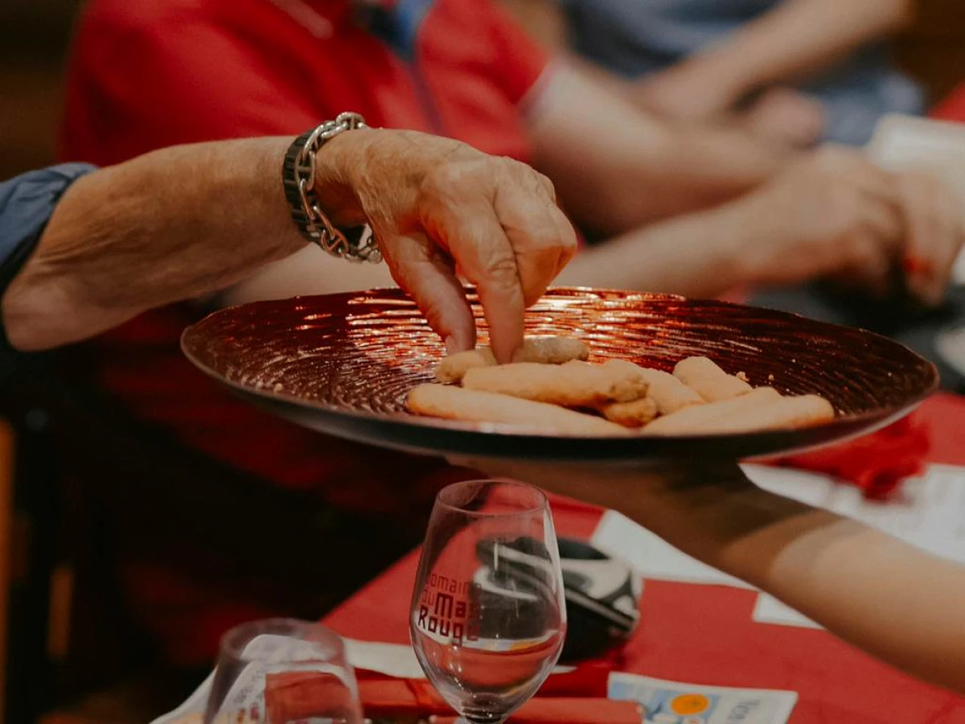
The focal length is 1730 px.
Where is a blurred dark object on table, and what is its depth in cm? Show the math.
Position in the image: (584, 594)
Endpoints: (479, 551), (636, 621)
Span in the image = sqrt((636 - 479)^2 + (621 - 551)^2) = 172 px
Actual span ≈ 8.5 cm
Distance from the camera = focal length * actual span / span in the image = 1730 * 8.5 / 172 = 85.5 cm
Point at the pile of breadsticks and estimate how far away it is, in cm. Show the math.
Position in the image: (604, 395)
Endpoints: (413, 389), (833, 409)
Span in the image = sqrt((833 - 413)^2 + (409 - 389)^2) = 420 px
Actual span ≈ 18.4 cm
Distance from the camera = focal length * actual span / span in the image = 1730 * 18.4 / 420 = 75.8 cm
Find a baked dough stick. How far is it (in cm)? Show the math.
Position in the image: (506, 411)
Endpoints: (409, 396), (631, 433)
Span in the image = sqrt((631 - 409)^2 + (433 - 396)^2) = 225 px
Actual span ≈ 9.6 cm
Distance from the camera = focal length * actual span / span in the image = 1730 * 9.6 / 225 = 73.8 cm
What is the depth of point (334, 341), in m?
0.852
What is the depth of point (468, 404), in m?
0.747
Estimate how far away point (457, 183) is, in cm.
81.0
